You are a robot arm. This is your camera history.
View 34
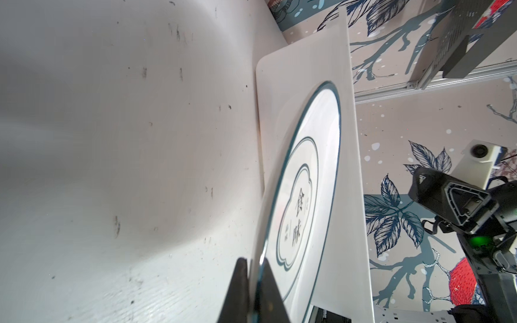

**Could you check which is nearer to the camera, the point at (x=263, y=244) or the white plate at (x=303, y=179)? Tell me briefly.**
The nearer one is the point at (x=263, y=244).

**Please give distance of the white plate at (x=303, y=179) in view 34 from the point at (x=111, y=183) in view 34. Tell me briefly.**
Estimated: 13.1 cm.

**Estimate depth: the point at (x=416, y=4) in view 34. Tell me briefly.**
The point at (x=416, y=4) in view 34 sits about 48.7 cm away.

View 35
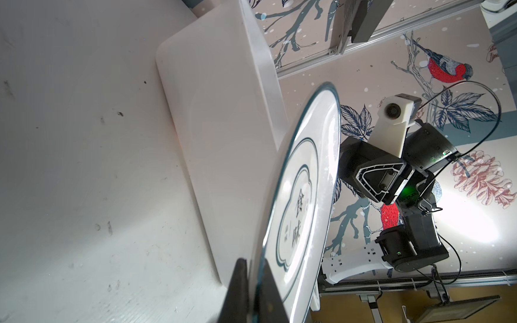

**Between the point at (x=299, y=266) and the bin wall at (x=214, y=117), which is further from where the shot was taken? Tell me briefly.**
My answer is the bin wall at (x=214, y=117).

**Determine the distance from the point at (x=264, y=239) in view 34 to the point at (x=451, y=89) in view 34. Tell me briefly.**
Estimated: 111.0 cm.

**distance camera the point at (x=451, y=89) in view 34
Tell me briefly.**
Close to 81.9 cm.

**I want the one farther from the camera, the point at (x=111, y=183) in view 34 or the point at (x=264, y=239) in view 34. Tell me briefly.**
It would be the point at (x=111, y=183) in view 34.

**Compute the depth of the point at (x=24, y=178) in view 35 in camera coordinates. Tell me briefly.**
It's roughly 12.8 cm from the lens.

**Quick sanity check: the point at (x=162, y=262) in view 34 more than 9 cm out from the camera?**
yes

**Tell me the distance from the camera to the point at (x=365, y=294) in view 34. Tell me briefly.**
The depth is 25.2 cm.

